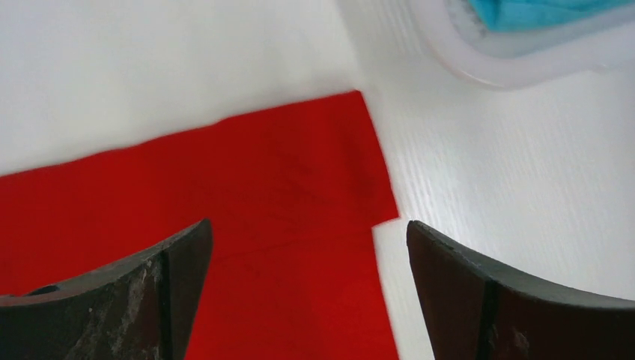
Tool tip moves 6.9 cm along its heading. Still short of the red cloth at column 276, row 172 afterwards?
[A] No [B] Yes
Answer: B
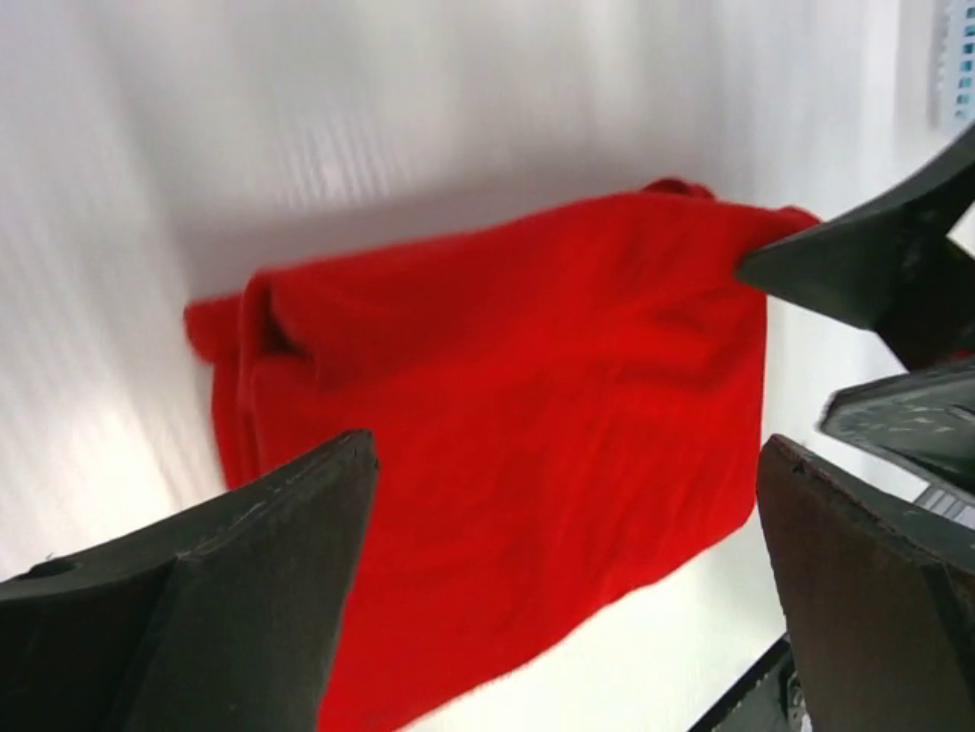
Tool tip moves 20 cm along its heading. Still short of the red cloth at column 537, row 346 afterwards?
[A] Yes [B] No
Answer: B
